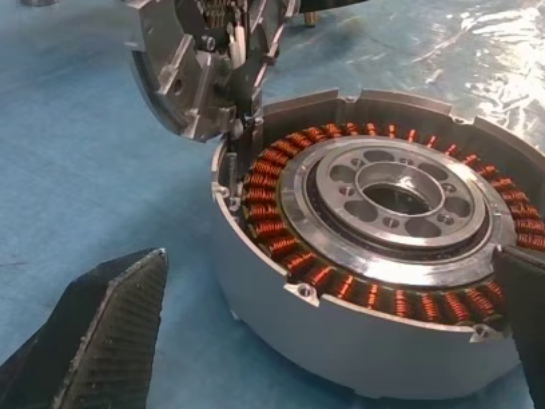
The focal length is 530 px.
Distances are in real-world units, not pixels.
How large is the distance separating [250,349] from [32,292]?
0.191ft

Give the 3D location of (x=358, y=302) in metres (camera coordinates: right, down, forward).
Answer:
(0.018, 0.020, 0.109)

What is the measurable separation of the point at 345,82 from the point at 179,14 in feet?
0.533

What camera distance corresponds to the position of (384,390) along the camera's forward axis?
111mm

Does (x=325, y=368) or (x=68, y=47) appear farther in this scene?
(x=68, y=47)

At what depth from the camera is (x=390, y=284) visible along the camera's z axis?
4.47 inches

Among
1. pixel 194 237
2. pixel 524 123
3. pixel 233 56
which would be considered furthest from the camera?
pixel 524 123

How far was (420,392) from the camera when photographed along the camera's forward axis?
11.0cm

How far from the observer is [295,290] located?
0.103 metres

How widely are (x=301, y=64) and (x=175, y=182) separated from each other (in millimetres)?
122

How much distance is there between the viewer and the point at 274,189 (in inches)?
5.38

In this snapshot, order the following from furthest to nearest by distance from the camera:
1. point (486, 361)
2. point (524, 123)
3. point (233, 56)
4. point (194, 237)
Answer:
point (524, 123), point (194, 237), point (233, 56), point (486, 361)

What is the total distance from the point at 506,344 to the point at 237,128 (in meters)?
0.083

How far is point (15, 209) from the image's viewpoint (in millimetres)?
160

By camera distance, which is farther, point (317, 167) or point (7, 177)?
point (7, 177)

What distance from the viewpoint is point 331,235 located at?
12.2cm

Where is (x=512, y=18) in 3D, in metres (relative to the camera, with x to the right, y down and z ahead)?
(0.165, -0.128, 0.364)

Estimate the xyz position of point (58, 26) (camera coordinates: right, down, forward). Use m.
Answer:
(-0.110, -0.092, 0.273)

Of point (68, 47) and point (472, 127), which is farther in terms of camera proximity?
point (68, 47)

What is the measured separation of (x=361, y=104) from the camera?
0.166 metres

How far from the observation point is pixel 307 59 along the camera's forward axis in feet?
0.907

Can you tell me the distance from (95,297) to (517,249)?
76 millimetres

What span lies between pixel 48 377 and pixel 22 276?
8.6 cm
